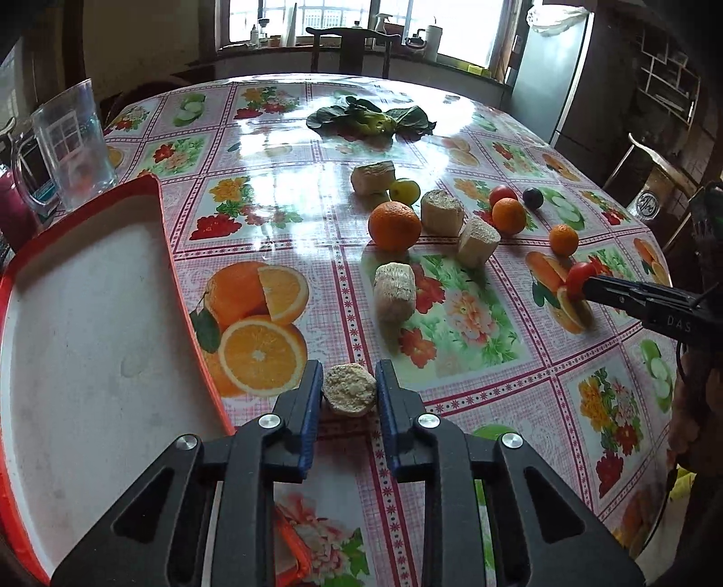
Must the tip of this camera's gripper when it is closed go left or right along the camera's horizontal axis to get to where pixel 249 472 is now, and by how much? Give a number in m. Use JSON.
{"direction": "left", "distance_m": 0.024}

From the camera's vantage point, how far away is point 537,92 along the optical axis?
969mm

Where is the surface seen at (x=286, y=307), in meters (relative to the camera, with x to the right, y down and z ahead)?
(-0.035, 0.006, 0.158)

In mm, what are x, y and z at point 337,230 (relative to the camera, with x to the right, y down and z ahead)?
(-7, -49, 202)

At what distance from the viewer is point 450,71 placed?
3.745ft

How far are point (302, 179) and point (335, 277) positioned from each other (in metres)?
0.124

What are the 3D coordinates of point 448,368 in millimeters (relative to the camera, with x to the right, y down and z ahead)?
(55, 39, 143)

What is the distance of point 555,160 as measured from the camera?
0.378 m

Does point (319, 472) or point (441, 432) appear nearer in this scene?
point (441, 432)

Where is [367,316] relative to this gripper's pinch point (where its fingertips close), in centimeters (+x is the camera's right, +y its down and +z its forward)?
(1.2, -2.3, 2.8)

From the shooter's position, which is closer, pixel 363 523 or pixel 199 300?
pixel 363 523

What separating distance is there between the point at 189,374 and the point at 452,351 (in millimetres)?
144

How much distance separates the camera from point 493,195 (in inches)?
9.39

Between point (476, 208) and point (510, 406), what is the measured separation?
19.6 centimetres

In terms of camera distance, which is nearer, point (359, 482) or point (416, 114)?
point (359, 482)

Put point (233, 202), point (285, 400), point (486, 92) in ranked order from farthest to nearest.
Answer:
point (486, 92), point (233, 202), point (285, 400)

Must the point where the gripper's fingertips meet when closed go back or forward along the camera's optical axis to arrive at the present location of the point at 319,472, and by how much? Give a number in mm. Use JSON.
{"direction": "back", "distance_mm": 25}

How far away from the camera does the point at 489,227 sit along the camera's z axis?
0.181m

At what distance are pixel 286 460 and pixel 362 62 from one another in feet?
5.220

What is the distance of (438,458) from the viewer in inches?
2.42

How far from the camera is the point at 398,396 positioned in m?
0.093

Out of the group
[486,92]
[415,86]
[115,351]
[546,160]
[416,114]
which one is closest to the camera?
[115,351]

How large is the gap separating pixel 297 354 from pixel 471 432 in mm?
100

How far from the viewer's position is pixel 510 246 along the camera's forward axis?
0.716 ft

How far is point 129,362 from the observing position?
120mm

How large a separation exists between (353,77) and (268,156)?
0.302 m

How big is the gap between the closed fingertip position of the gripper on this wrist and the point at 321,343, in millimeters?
23
